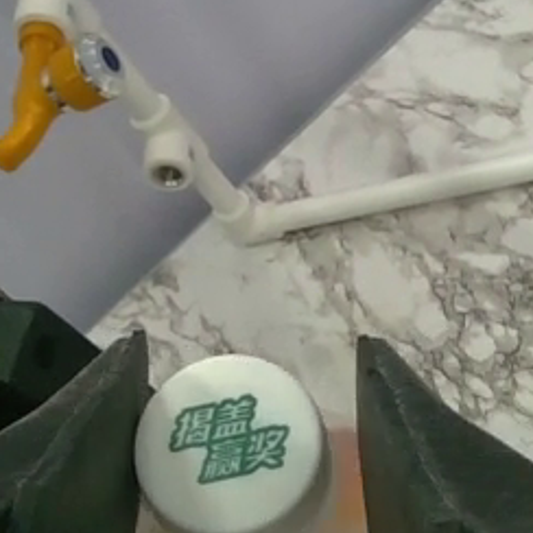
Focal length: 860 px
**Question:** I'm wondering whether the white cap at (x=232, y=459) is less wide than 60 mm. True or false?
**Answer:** True.

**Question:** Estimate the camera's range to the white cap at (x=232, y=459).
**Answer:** 12.5 cm from the camera.

